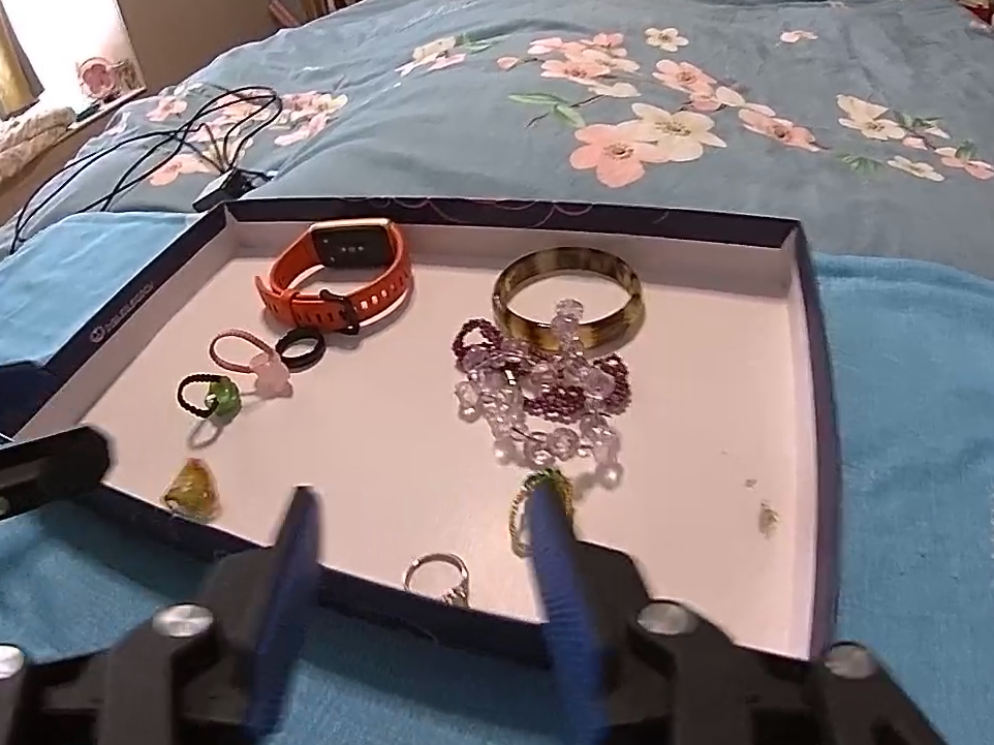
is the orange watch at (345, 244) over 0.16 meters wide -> No.
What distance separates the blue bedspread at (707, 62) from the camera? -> Estimated at 0.69 meters.
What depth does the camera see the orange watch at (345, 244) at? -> Approximately 0.30 meters.
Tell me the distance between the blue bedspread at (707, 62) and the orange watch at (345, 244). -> Looks like 0.64 meters.
